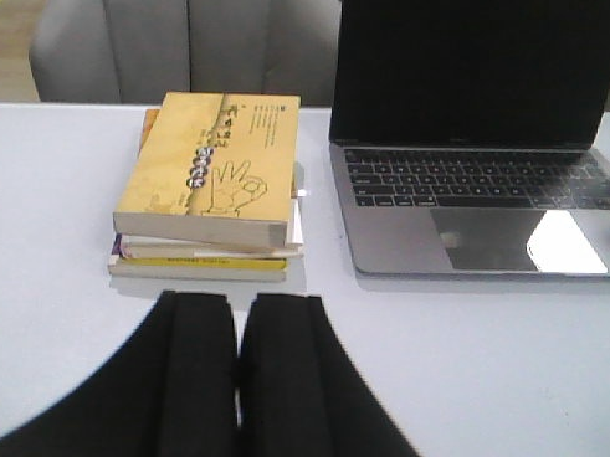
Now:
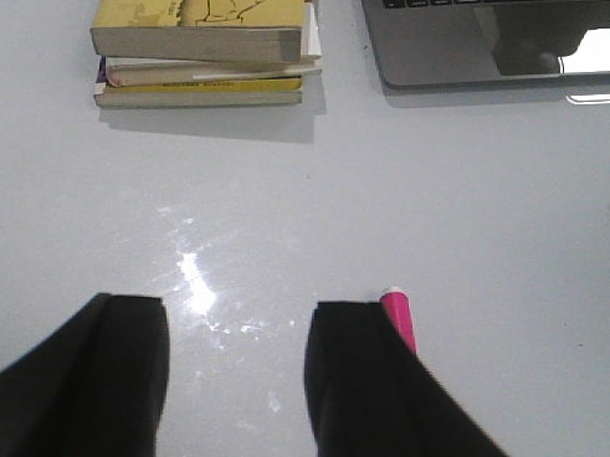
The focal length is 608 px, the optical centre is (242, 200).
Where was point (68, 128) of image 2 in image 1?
[83, 293]
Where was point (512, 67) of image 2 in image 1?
[463, 263]
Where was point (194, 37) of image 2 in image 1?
[198, 224]
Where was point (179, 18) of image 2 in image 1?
[187, 208]
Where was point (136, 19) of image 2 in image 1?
[151, 206]
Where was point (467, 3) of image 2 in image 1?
[426, 206]
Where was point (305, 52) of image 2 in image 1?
[289, 241]
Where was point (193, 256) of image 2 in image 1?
hidden
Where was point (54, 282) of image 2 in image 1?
hidden
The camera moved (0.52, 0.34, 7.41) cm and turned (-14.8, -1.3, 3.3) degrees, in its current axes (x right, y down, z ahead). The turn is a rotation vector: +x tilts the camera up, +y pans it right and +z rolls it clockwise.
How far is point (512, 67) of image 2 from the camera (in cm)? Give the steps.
In image 1: (463, 263)
Lens distortion: small
Without the rotation = (463, 263) rotated by (14.8, 1.3, -3.3) degrees = (480, 91)
Parallax in x = 480 - 512 = -32 px
Pixels from centre = 480 - 242 = 238 px
Depth = (focal length · move right - pixels from centre · move ahead) / parallax = (608 · 0.52 - 238 · 7.41) / (-32) = (316.16 - 1763.58) / (-32) = -1447.42 / (-32) = 45.2 cm
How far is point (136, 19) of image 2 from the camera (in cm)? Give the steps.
In image 1: (151, 206)
Lens distortion: small
Without the rotation = (151, 206) rotated by (14.8, 1.3, -3.3) degrees = (158, 51)
Parallax in y = 51 - 19 = 32 px
Pixels from centre = 51 - 200 = -149 px
Depth = (focal length · move down - pixels from centre · move ahead) / parallax = (608 · 0.34 - (-149) · 7.41) / 32 = (206.72 - (-1104.09)) / 32 = 1310.81 / 32 = 41.0 cm
